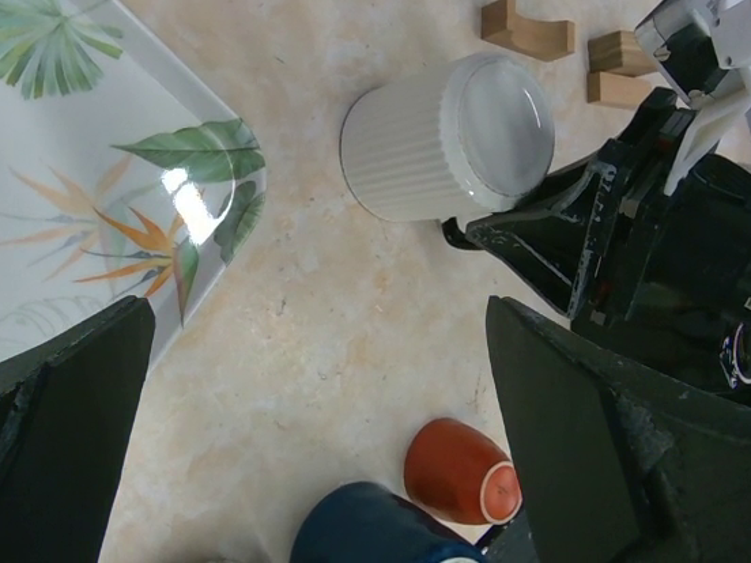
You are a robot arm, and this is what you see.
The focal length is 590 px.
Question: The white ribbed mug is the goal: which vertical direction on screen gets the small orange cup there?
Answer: up

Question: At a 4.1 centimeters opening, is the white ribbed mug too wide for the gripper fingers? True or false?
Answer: true

